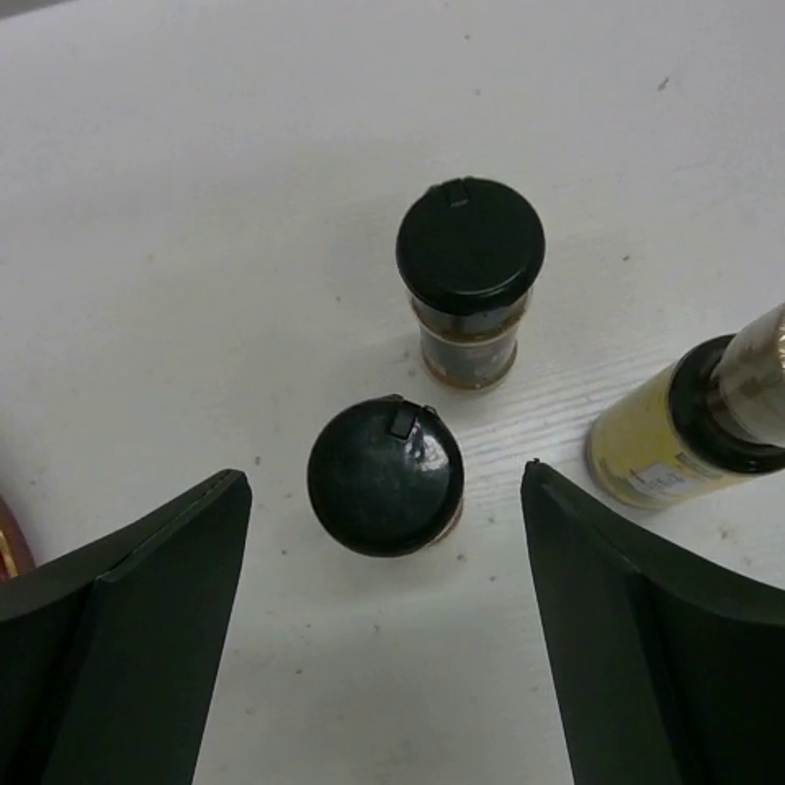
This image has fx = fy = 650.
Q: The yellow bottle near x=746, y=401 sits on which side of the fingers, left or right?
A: Right
